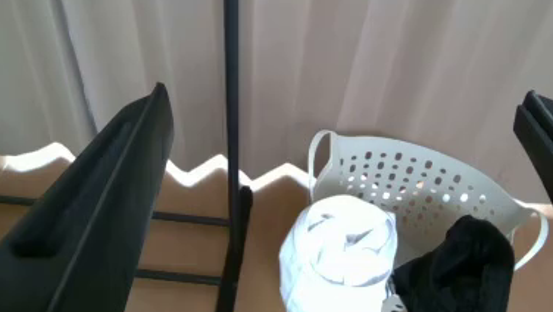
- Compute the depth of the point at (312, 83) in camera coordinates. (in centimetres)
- That's 113.1 centimetres.
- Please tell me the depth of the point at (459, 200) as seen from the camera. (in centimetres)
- That's 107.4 centimetres.
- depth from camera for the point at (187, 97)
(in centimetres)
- The point at (187, 97) sits about 117.7 centimetres away.
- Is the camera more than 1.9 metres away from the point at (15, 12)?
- no
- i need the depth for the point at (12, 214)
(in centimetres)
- I'd estimate 127.5 centimetres.
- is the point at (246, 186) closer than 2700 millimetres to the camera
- yes
